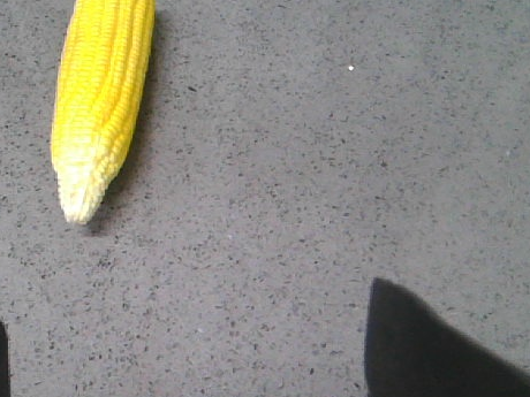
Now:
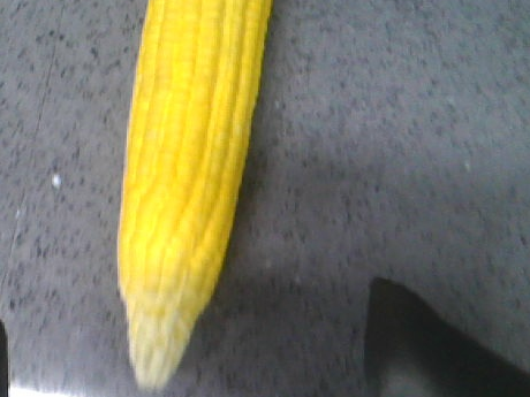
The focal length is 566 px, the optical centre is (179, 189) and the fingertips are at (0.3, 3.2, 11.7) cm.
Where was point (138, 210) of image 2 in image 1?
[65, 106]
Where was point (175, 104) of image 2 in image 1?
[88, 47]
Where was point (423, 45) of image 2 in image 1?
[261, 46]
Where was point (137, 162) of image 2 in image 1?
[63, 84]
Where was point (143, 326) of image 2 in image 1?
[69, 175]
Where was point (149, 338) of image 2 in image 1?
[73, 183]
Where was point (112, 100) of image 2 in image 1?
[49, 86]
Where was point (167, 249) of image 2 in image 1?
[84, 121]
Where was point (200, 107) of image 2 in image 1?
[104, 48]
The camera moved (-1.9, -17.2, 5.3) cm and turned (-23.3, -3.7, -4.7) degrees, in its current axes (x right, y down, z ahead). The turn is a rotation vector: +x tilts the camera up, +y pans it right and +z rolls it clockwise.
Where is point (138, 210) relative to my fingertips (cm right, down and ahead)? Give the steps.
In image 1: (65, 106)
Lens distortion: small
With the camera's turn undone = (65, 106) rotated by (23.3, 3.7, 4.7) degrees = (106, -167)
Shift in y = -167 - 210 = -377 px
Pixels from centre = -167 - 189 = -356 px
Depth = (focal length * move down - pixels from centre * move ahead) / shift = (566 * (-17.2) - (-356) * 5.3) / (-377) = (-9735.2 - (-1886.8)) / (-377) = -7848.4 / (-377) = 20.8 cm
Right of the camera = (x - centre x) * depth / focal length = (138 - 179) * 20.8 / 566 = -1.5 cm
Down from the camera = (y - centre y) * depth / focal length = (210 - 189) * 20.8 / 566 = 0.8 cm
Offset = (right, down, depth) - fingertips = (-1.5, 0.8, 20.8) - (0.3, 3.2, 11.7) = (-1.8, -2.4, 9.1) cm
Would the fingertips close on that exact spot? no
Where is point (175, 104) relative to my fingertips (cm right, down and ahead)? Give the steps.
In image 1: (88, 47)
Lens distortion: small
With the camera's turn undone = (88, 47) rotated by (23.3, 3.7, 4.7) degrees = (135, -248)
Shift in y = -248 - 104 = -352 px
Pixels from centre = -248 - 189 = -437 px
Depth = (focal length * move down - pixels from centre * move ahead) / shift = (566 * (-17.2) - (-437) * 5.3) / (-352) = (-9735.2 - (-2316.1)) / (-352) = -7419.1 / (-352) = 21.1 cm
Right of the camera = (x - centre x) * depth / focal length = (175 - 179) * 21.1 / 566 = -0.1 cm
Down from the camera = (y - centre y) * depth / focal length = (104 - 189) * 21.1 / 566 = -3.2 cm
Offset = (right, down, depth) - fingertips = (-0.1, -3.2, 21.1) - (0.3, 3.2, 11.7) = (-0.4, -6.4, 9.4) cm
Would the fingertips close on that exact spot? no
